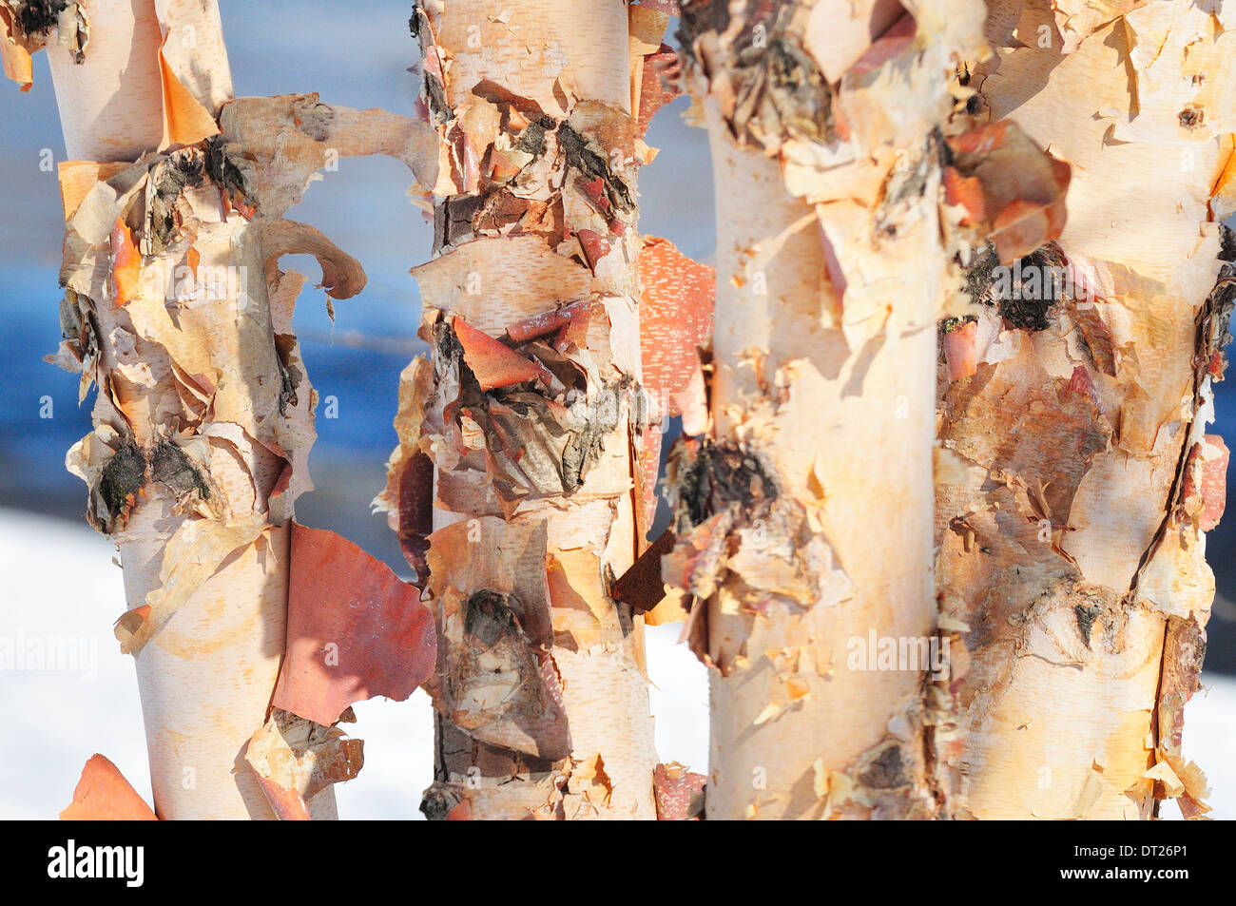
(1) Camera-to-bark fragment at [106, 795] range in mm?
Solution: 703
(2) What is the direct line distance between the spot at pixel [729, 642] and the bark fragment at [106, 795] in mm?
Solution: 306
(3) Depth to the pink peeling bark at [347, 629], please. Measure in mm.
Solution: 684
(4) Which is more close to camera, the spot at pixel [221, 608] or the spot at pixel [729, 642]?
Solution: spot at pixel [729, 642]
